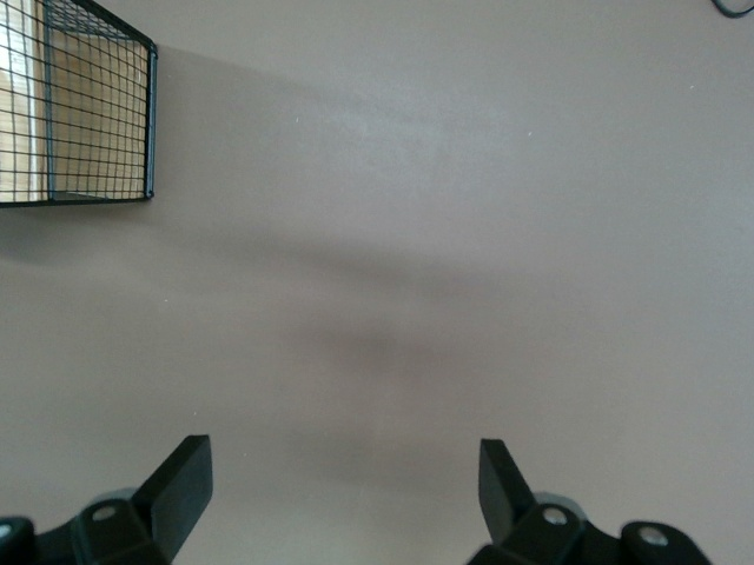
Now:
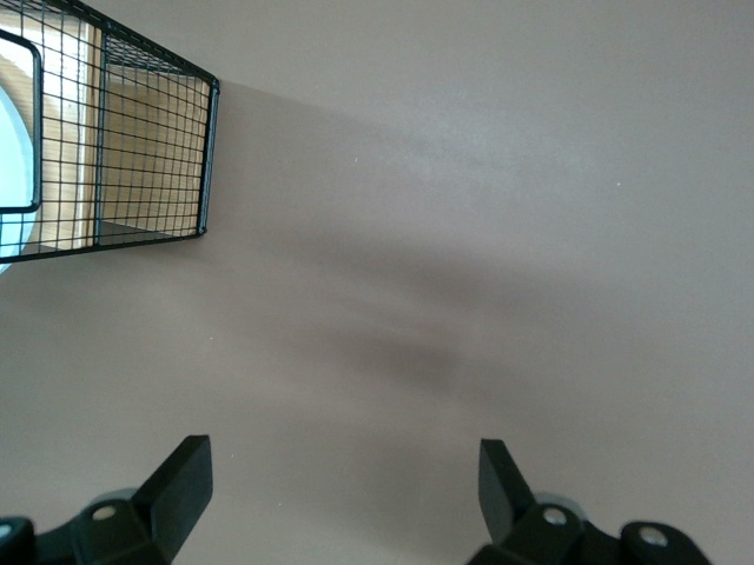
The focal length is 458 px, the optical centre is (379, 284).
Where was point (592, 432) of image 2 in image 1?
[521, 354]
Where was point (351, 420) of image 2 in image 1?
[308, 366]
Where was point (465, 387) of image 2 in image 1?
[410, 325]
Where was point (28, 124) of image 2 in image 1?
out of view
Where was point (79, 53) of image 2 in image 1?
[21, 5]
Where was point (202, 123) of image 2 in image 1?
[142, 86]
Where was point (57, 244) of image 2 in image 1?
[13, 196]
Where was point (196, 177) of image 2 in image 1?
[140, 141]
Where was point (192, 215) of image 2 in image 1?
[139, 179]
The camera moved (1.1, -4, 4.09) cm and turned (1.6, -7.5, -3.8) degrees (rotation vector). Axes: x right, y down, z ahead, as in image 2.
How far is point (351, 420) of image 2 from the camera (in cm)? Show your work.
In image 1: (308, 366)
Lens distortion: small
Corrected for the turn = (308, 366) rotated by (-1.6, 7.5, 3.8) degrees = (363, 375)
Parallax in y = 375 - 420 = -45 px
Pixels from centre = 375 - 284 = 91 px
Depth = (focal length · move down - pixels from centre · move ahead) / parallax = (458 · (-4) - 91 · 4.09) / (-45) = (-1832 - 372.19) / (-45) = -2204.19 / (-45) = 49.0 cm
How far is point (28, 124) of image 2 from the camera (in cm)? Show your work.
In image 1: out of view, so can't triangulate
Estimated depth ≈ 28.8 cm
